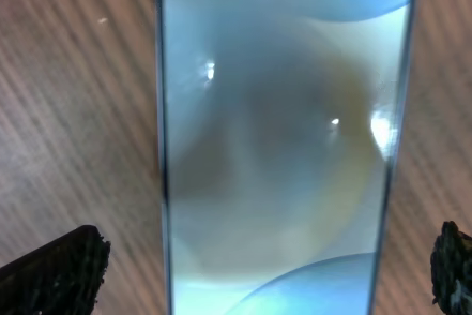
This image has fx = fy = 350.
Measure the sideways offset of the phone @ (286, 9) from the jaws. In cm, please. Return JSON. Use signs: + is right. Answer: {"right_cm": 0.4}
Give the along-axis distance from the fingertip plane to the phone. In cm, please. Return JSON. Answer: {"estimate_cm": 3.4}
